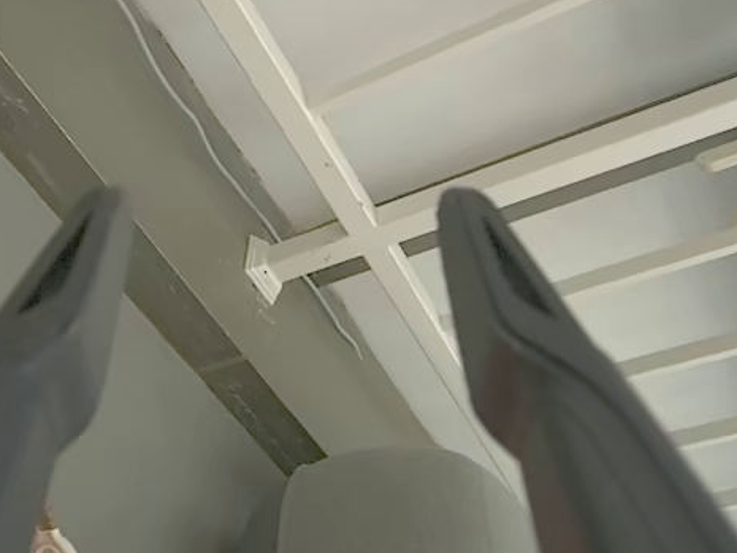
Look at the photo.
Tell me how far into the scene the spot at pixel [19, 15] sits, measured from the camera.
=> Around 70.7 centimeters.
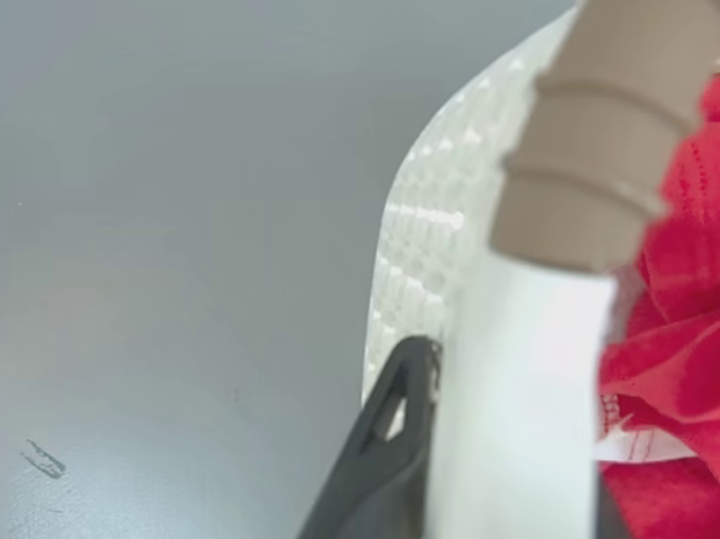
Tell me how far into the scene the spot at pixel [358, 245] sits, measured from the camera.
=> Around 40.3 centimeters.
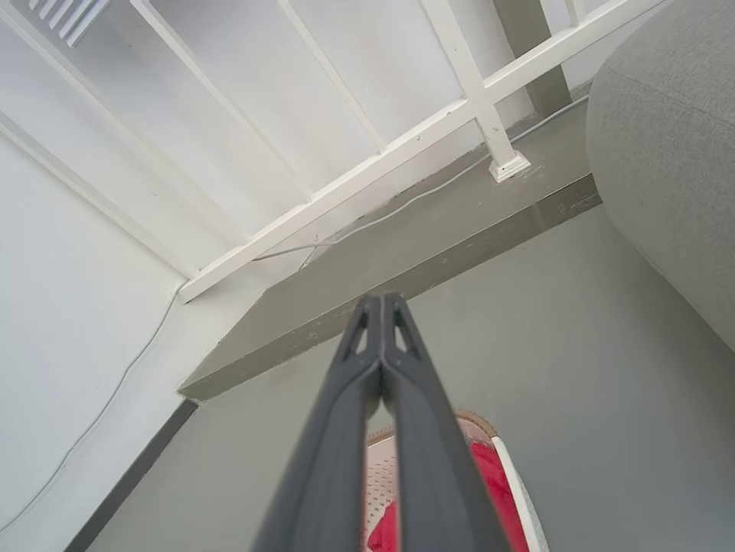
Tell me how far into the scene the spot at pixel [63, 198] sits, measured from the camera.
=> Around 80.9 centimeters.
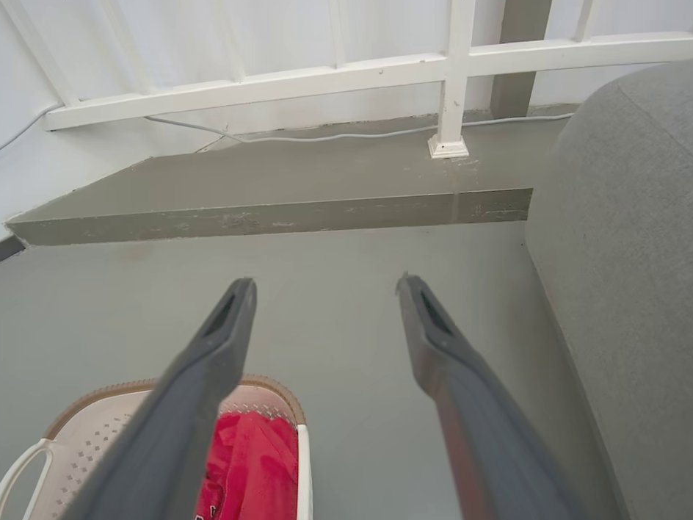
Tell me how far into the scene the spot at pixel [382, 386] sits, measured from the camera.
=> Around 49.4 centimeters.
